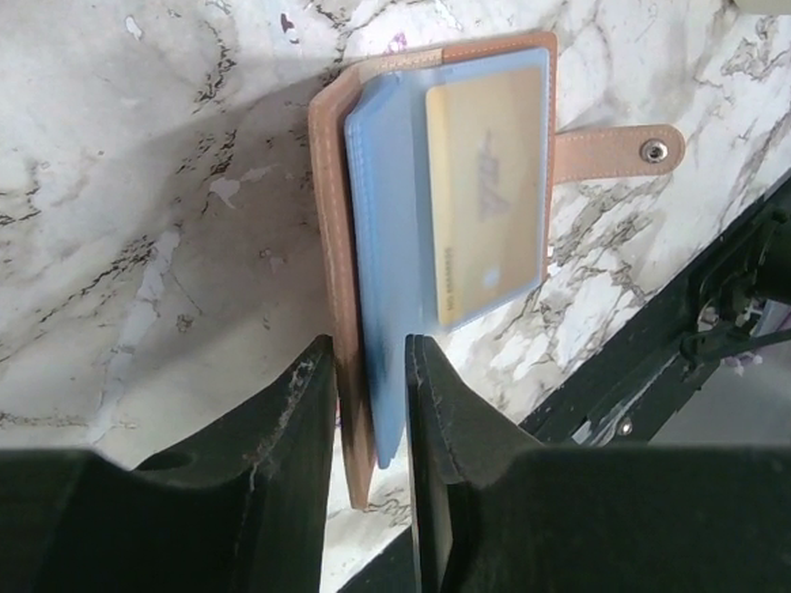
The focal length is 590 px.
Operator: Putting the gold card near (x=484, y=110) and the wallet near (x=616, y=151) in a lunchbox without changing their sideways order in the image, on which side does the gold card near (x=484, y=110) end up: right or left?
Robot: left
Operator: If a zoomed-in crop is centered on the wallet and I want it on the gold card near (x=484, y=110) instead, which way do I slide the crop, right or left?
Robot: left
